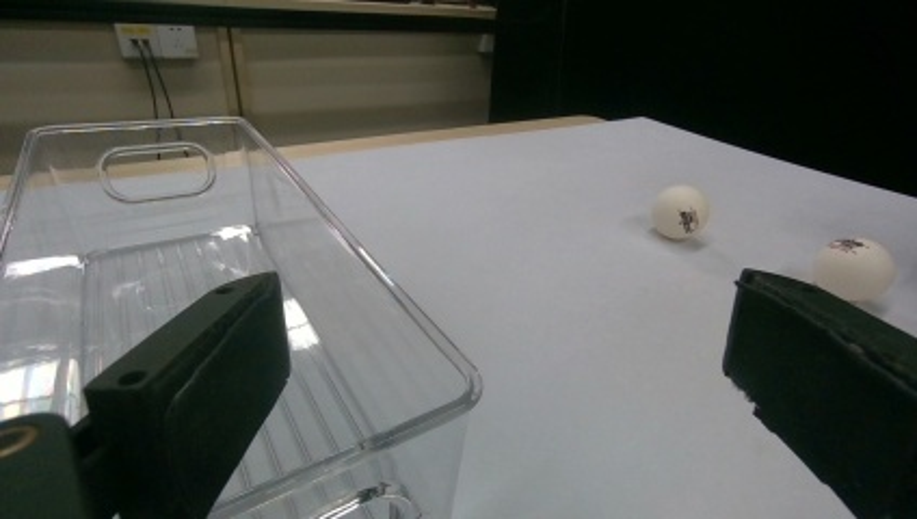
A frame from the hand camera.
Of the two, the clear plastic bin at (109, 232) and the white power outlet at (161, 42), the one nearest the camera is the clear plastic bin.
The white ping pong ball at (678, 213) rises 1.5 in from the tabletop.
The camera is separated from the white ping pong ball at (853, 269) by 10.9 in.
